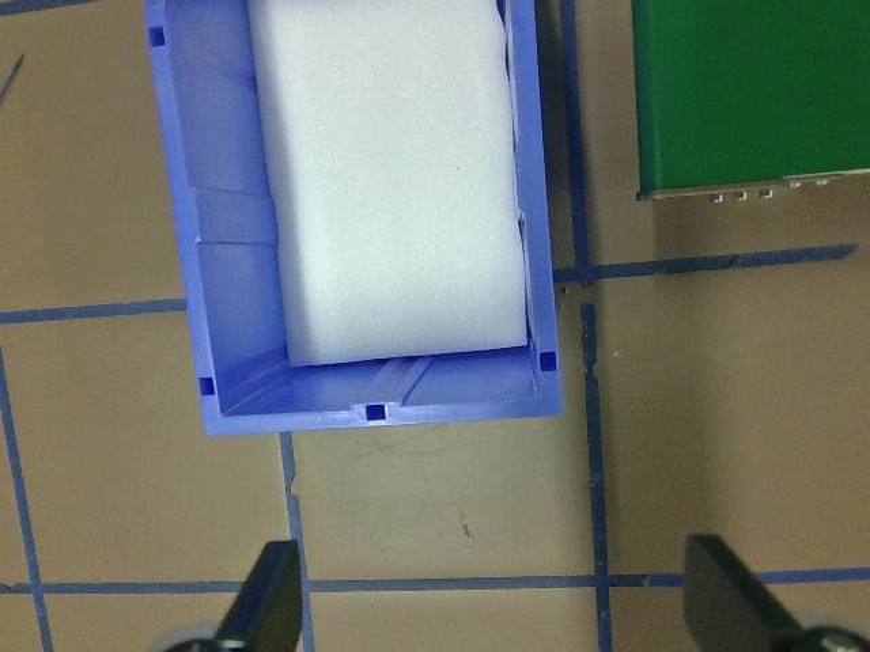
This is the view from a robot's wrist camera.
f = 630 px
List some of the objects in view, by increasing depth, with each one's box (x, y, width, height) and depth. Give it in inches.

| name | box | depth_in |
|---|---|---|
| green box | [633, 0, 237, 198] | 14.2 |
| blue plastic bin | [147, 0, 414, 435] | 14.5 |
| white foam sheet | [249, 0, 277, 365] | 16.8 |

